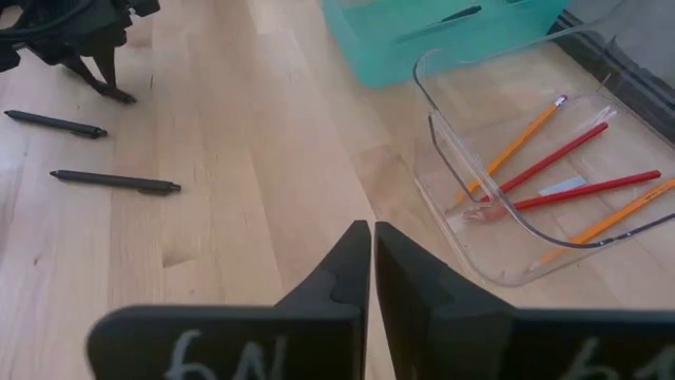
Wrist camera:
- Camera distance of the surface at (266, 83)?
- 15.5 in
- Roughly how far is the surface at (647, 190) from the surface at (266, 83) in the actual scene?
- 15.1 in
- what is distance of the surface at (30, 303) to the camera
- 10.8 in
- How far away does the surface at (355, 49) sit from the point where this was shot?
- 14.3 in
- Depth comparison between the surface at (647, 190) and the surface at (236, 93): which is farther?
- The surface at (236, 93)
- Where along the depth axis is the surface at (156, 277), counting from the camera?
- 11.0 in
- Tell me the distance between the camera and the surface at (423, 124).
- 13.7 in
- Measure the surface at (156, 277) to the surface at (423, 124), straight line.
- 11.1 in
